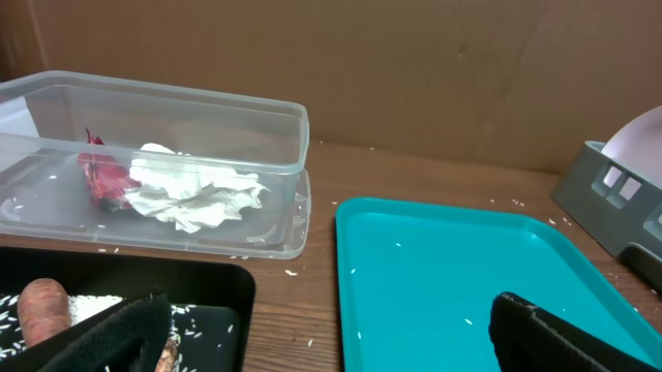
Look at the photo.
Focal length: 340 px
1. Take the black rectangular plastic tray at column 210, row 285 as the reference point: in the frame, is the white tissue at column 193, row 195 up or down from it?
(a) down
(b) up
b
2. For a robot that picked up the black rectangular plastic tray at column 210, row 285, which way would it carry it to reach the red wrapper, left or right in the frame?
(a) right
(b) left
b
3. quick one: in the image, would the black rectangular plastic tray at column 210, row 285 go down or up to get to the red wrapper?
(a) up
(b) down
a
